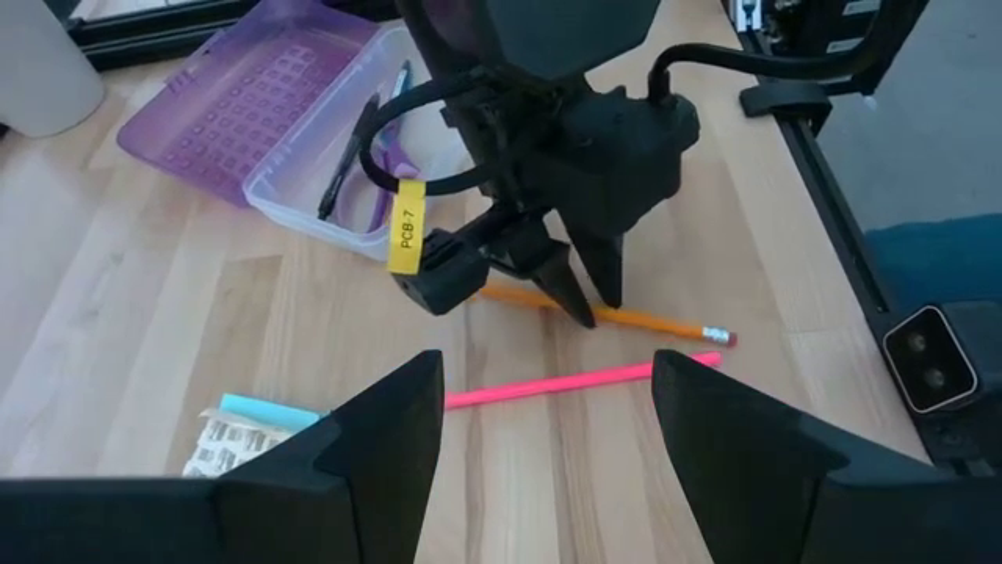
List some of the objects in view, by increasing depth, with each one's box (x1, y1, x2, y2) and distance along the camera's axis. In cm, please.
- black camera: [883, 301, 1002, 467]; 22.9 cm
- pink pencil: [445, 351, 722, 410]; 29.3 cm
- white printed packet: [183, 409, 293, 478]; 29.5 cm
- light blue eraser: [219, 393, 321, 432]; 30.0 cm
- black pen: [318, 94, 380, 221]; 38.5 cm
- purple plastic lid: [117, 0, 379, 207]; 45.6 cm
- white cup: [0, 0, 105, 138]; 47.8 cm

